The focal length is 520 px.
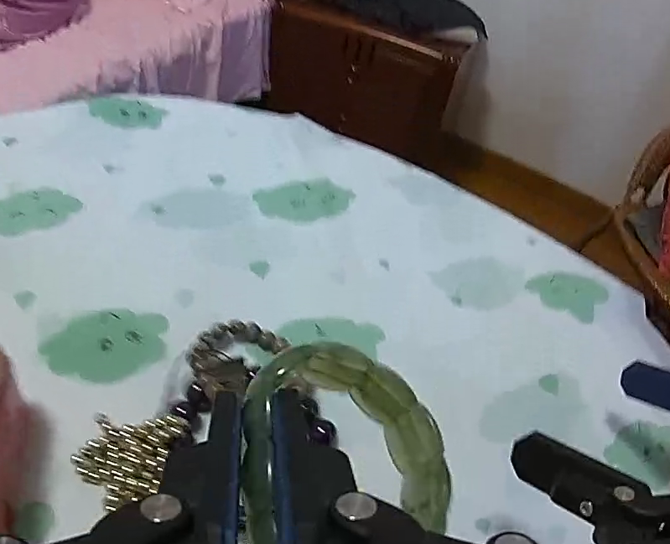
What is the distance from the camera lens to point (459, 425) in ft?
0.811

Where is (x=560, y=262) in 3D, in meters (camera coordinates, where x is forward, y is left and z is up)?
(0.351, -0.166, 0.007)

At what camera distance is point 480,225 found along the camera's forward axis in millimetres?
367

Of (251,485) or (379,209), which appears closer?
(251,485)

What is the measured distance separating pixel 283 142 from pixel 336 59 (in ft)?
3.429

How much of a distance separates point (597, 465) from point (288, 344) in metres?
0.162

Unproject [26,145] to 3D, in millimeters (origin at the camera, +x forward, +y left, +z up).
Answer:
(327, 227, 97)

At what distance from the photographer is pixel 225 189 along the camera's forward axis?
1.116ft

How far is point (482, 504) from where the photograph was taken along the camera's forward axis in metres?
0.217

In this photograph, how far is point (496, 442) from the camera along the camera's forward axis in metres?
0.242

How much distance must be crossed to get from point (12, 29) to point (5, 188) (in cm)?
81.6

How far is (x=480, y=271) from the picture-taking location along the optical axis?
13.05 inches

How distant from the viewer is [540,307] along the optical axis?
0.314 metres

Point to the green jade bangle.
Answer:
[401,417]

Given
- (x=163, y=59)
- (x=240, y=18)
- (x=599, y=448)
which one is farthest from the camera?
(x=240, y=18)

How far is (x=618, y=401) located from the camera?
0.267 meters

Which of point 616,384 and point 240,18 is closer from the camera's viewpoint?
point 616,384

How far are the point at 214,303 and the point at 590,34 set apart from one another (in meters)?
1.586
